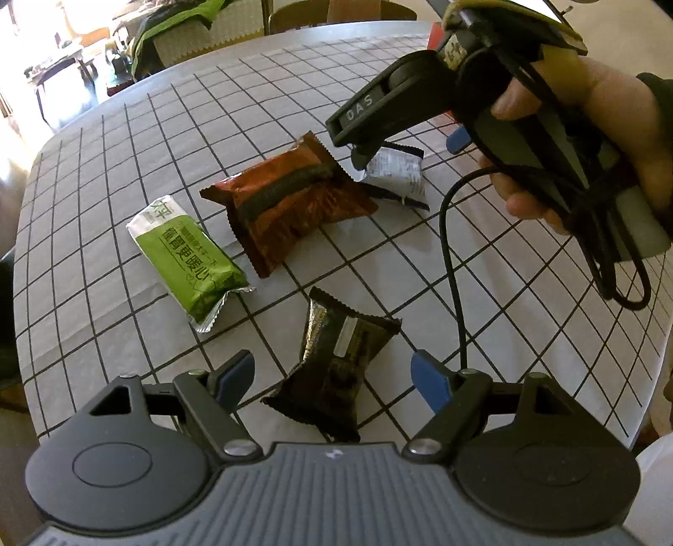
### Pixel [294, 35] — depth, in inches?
about 18.1 inches

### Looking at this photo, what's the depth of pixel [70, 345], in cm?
about 17.7 centimeters

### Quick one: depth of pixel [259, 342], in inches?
about 7.6 inches

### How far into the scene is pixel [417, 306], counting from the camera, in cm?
about 21.2 centimeters

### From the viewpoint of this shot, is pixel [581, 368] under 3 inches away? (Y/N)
N

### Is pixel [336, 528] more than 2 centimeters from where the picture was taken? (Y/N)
Y

